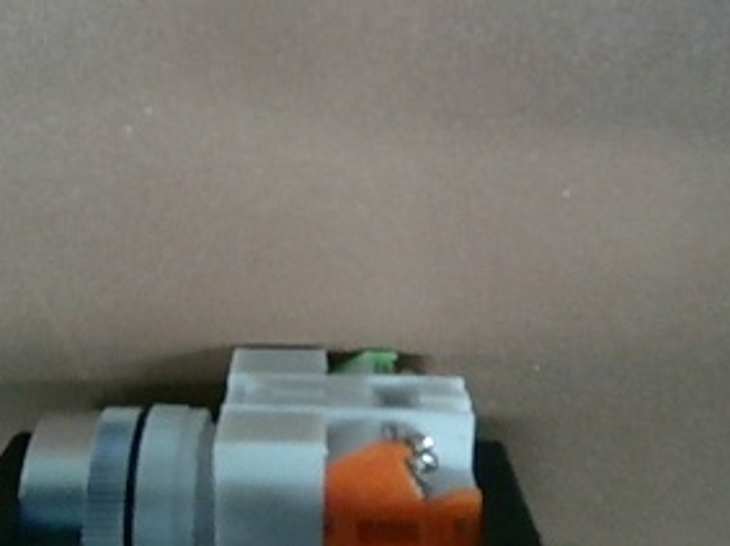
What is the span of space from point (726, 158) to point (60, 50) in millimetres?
95

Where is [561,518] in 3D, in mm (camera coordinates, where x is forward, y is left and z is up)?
(163, -30, -38)

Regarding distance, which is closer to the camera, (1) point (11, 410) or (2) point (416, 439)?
(2) point (416, 439)

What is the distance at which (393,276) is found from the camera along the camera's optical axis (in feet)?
0.486

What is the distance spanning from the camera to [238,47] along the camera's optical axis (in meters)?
0.136

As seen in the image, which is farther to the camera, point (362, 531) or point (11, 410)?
point (11, 410)

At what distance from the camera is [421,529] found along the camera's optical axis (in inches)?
4.99

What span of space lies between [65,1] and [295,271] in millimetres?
50

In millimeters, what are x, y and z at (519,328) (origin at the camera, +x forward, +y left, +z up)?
(152, -23, -8)

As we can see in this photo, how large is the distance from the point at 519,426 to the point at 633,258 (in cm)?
3.1

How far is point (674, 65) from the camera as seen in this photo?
139mm

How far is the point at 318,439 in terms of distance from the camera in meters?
0.127

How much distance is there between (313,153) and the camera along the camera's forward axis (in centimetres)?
14.1

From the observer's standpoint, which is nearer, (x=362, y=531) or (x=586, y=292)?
(x=362, y=531)

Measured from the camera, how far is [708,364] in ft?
0.507

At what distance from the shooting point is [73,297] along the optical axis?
147 mm

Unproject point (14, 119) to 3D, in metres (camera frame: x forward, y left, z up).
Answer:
(0.138, 0.050, 0.022)

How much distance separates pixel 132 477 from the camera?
13.2 centimetres

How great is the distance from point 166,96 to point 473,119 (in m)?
0.043
